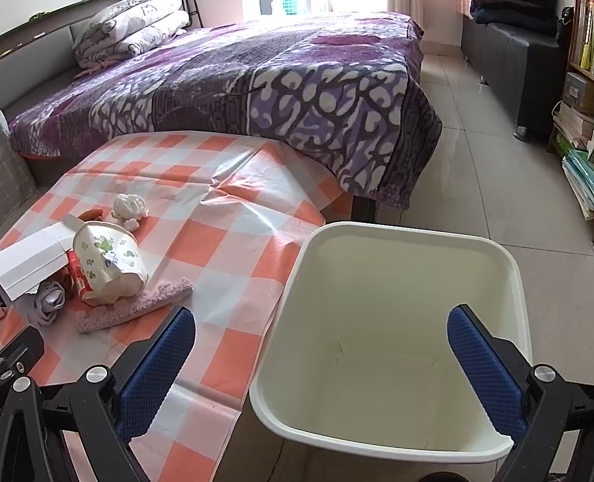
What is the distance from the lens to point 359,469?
346 mm

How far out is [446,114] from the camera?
1.10 m

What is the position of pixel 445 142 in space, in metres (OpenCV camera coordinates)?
(0.500, -0.331, 0.933)

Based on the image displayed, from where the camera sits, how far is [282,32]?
2.943 ft

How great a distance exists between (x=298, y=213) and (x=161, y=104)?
1.498ft

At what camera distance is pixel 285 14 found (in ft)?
7.06

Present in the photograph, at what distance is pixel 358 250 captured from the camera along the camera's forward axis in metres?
0.34

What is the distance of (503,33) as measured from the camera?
0.83 meters

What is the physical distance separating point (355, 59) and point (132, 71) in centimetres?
87.1

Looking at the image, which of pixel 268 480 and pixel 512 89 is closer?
pixel 268 480

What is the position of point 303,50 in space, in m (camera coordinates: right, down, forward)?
(0.006, -0.432, 0.614)

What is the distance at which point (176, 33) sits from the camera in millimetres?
1707

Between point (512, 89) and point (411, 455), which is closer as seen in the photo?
point (411, 455)

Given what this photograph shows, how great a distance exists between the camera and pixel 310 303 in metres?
0.33

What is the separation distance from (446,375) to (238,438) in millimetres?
313

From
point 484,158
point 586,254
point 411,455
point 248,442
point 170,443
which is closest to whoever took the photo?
point 411,455

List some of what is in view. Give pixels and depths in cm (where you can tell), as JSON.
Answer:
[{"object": "cream bin", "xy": [399, 327]}, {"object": "purple cover", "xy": [272, 95], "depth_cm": 51.6}]

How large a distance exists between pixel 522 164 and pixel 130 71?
1432 mm
